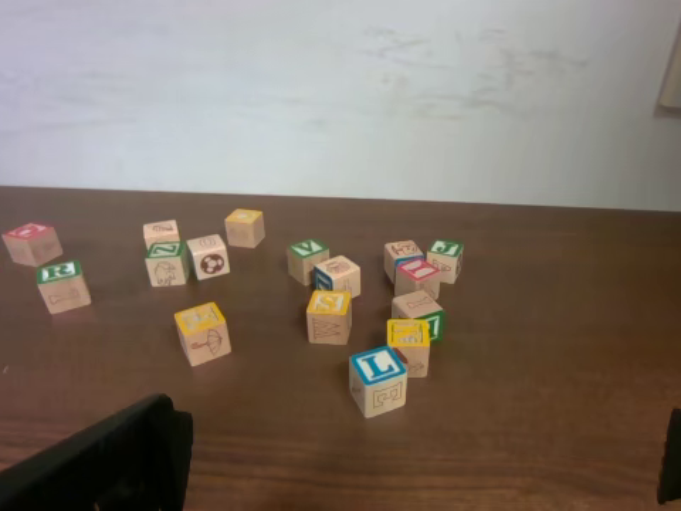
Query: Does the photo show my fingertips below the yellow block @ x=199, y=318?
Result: yes
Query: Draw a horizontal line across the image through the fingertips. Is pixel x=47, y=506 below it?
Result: yes
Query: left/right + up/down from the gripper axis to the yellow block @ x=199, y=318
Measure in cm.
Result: 15 left; 11 down
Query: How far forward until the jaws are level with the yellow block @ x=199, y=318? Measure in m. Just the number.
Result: 0.22
